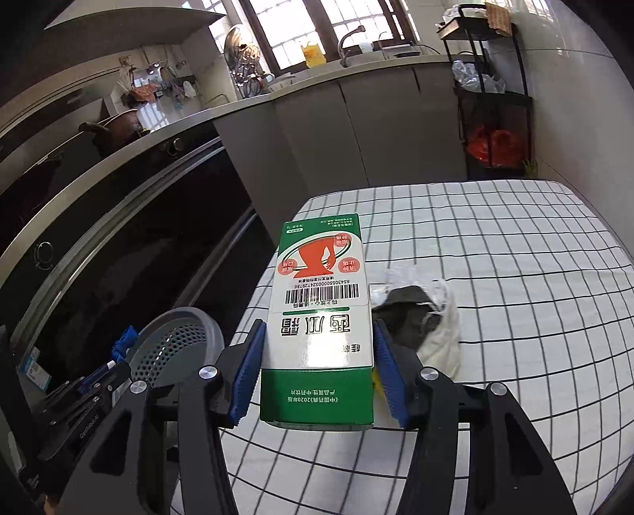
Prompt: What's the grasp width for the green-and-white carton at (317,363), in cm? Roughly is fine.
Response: About 5 cm.

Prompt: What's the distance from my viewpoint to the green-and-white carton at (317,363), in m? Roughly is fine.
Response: Estimated at 0.10 m.

